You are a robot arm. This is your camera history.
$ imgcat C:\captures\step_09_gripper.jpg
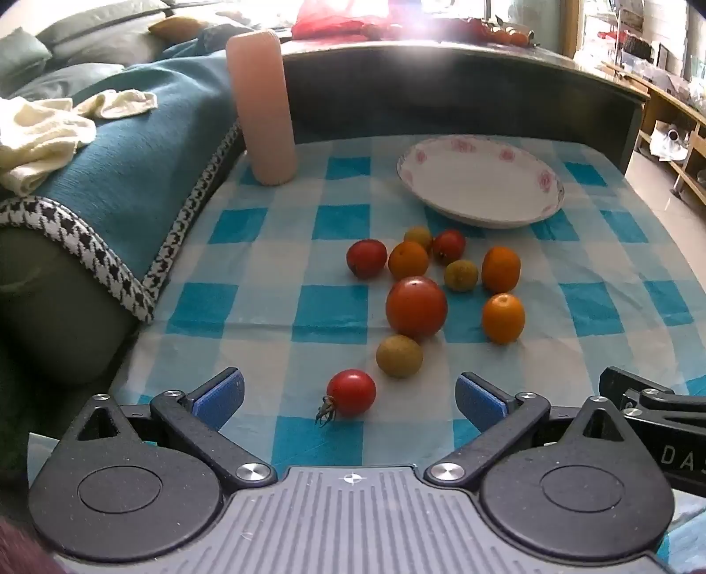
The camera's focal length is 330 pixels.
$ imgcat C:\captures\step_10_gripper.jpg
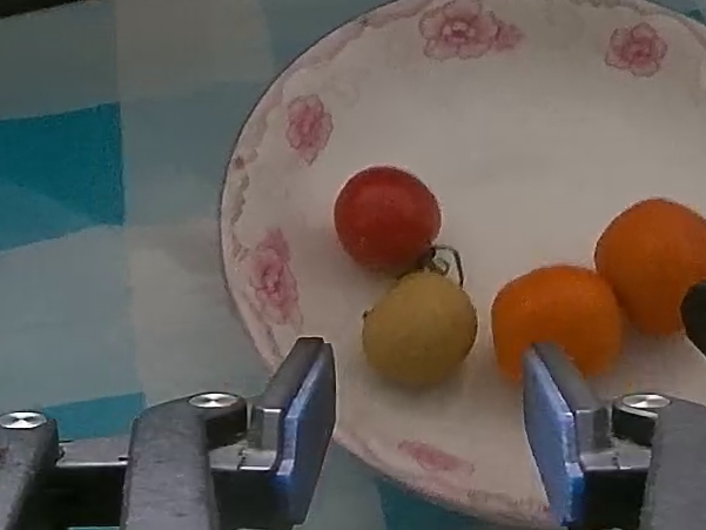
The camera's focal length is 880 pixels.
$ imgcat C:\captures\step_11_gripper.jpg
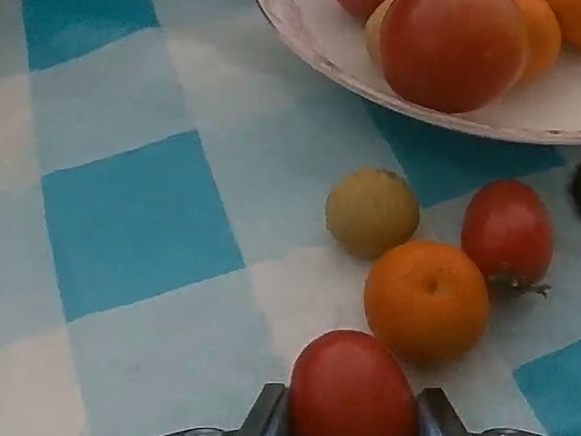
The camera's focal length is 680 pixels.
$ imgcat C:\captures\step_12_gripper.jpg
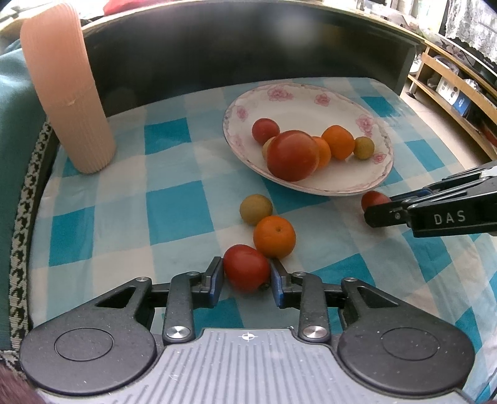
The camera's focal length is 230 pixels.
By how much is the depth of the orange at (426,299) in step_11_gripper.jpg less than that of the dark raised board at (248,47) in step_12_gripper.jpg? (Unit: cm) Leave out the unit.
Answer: 9.5
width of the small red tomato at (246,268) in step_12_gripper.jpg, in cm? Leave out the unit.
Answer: 2.7
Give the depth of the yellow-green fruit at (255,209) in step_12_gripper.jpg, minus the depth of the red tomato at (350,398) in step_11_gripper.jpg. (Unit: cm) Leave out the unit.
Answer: 4.3
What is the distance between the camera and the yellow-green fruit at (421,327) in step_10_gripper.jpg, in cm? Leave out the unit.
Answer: 21.0
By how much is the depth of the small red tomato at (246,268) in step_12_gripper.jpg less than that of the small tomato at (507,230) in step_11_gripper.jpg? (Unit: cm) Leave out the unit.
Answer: 4.1
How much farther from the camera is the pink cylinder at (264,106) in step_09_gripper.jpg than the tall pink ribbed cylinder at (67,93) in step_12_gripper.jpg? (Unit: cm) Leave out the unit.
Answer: 16.1
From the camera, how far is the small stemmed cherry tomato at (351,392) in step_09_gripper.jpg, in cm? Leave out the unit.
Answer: 18.4
